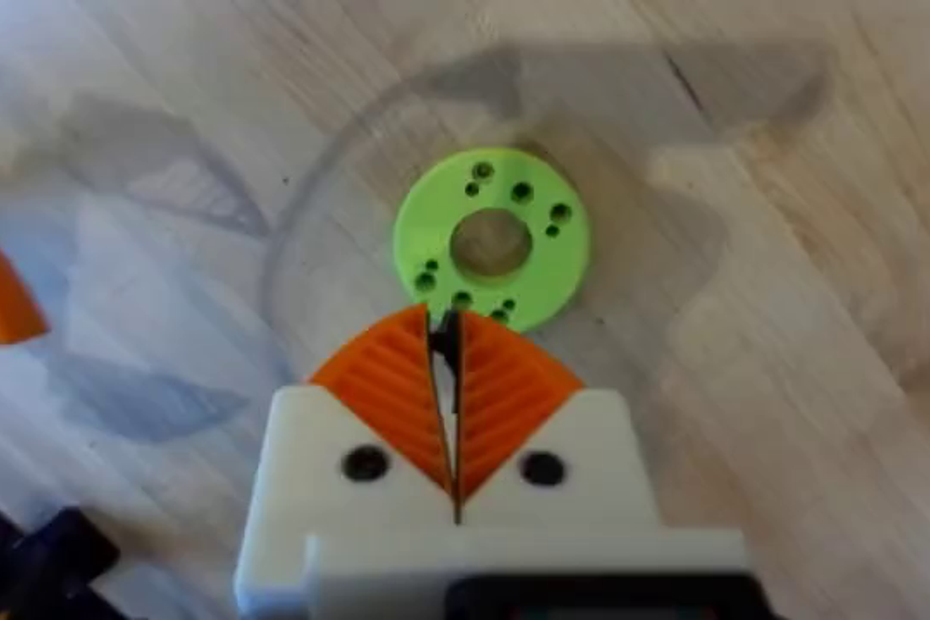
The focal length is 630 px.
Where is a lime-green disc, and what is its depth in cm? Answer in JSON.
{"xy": [489, 178], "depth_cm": 27.5}
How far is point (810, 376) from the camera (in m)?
0.313
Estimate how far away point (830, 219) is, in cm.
28.5
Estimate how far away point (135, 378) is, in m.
0.343
